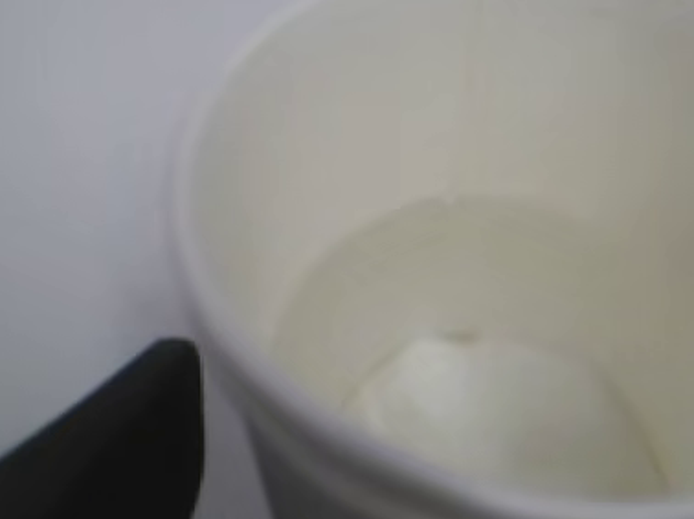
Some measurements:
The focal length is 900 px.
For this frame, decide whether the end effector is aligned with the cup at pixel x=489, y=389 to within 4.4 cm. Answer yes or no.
yes
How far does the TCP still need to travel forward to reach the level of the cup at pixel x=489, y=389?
about 1 in
